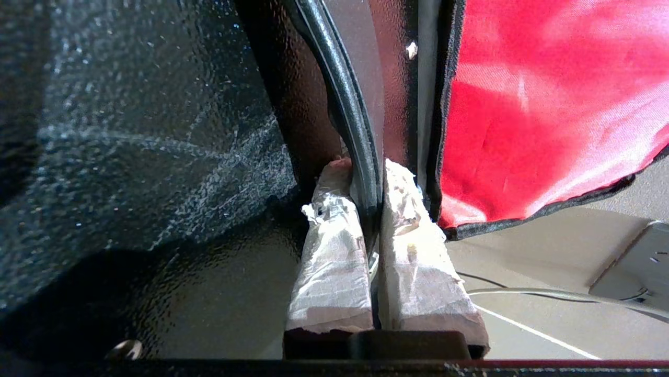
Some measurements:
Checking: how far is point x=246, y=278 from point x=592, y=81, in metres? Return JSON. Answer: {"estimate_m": 0.226}
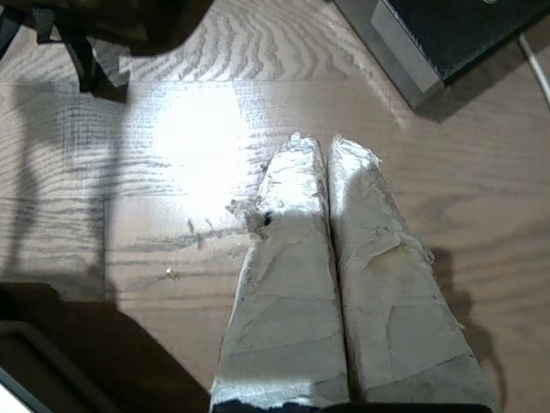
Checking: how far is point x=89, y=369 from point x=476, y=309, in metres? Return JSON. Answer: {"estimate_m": 0.448}
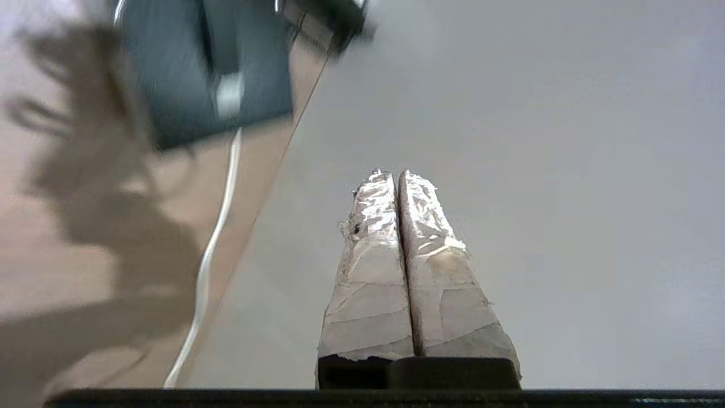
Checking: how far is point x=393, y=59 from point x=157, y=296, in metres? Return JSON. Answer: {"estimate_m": 0.542}
